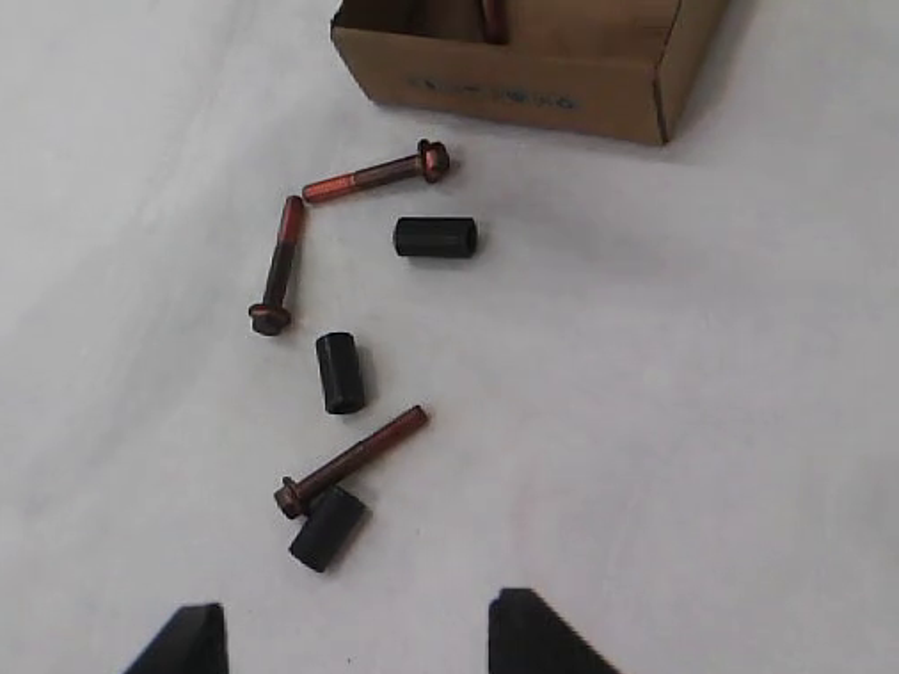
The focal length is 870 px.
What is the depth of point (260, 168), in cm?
42.2
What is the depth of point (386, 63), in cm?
37.3
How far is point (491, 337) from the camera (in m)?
0.35
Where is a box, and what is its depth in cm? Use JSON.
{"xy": [592, 66], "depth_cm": 31.5}
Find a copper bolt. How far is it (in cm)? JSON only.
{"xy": [269, 315], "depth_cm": 38.2}
